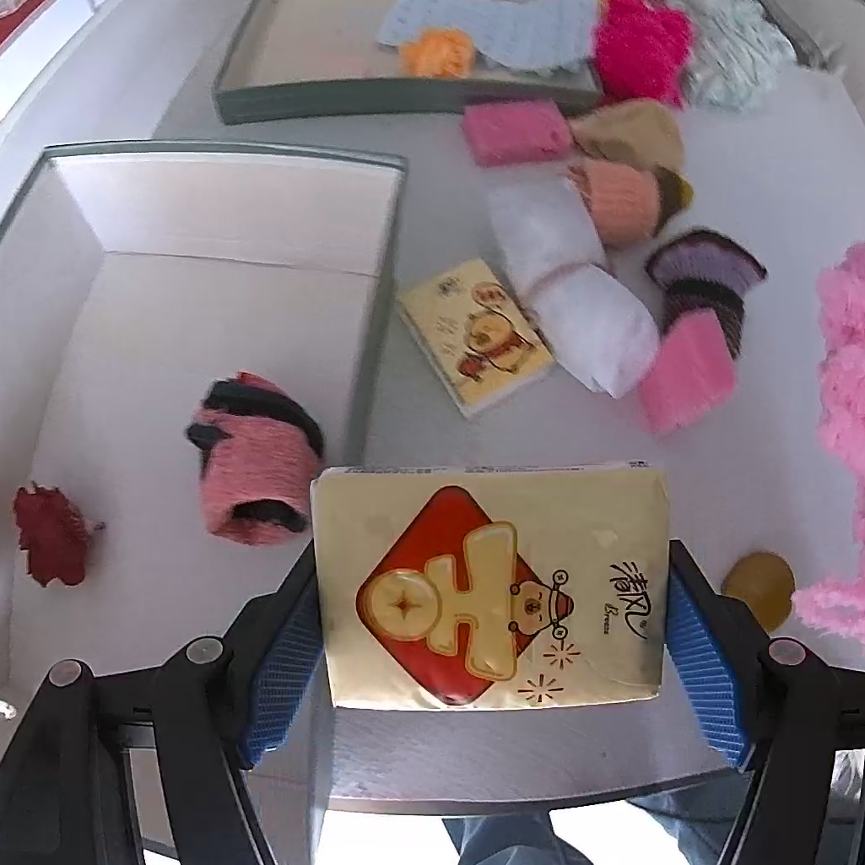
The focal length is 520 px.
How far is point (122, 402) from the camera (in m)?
0.228
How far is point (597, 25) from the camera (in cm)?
33.4
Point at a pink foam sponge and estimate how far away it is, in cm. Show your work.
Pixel: (690, 376)
Edge pixels: (669, 329), (700, 418)
Apparent size = √((700 - 669)² + (418 - 329)²) = 94 px
Real size ≈ 4.6 cm
Depth = focal length · real size / apparent size = 520 · 4.6 / 94 = 25.4 cm
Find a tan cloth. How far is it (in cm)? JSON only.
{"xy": [634, 132], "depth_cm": 31.7}
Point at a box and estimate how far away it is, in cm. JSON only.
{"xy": [465, 590], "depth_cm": 9.2}
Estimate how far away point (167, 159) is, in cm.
18.6
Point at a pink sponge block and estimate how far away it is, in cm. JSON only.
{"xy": [512, 132], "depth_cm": 31.7}
